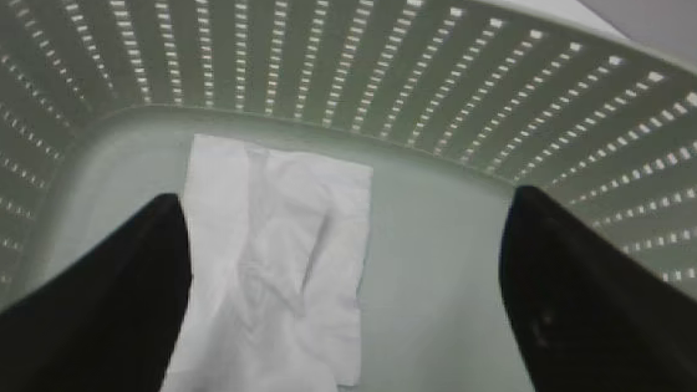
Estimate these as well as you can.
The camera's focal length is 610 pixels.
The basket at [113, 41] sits 10.5 cm from the gripper's fingertips.
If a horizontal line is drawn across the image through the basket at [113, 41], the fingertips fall below it.
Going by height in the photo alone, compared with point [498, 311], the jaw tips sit higher.
